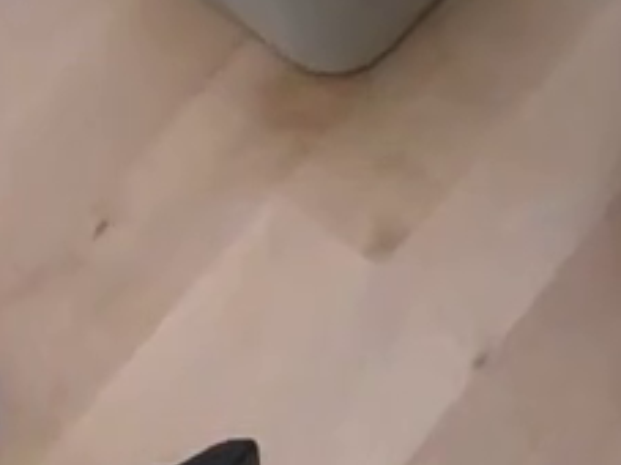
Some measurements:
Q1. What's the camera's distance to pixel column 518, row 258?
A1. around 288 millimeters

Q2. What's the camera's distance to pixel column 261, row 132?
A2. around 321 millimeters

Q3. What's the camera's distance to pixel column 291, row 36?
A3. around 305 millimeters

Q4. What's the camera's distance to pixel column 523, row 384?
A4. around 273 millimeters

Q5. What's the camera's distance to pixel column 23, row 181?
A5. around 329 millimeters

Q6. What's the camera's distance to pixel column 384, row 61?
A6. around 323 millimeters

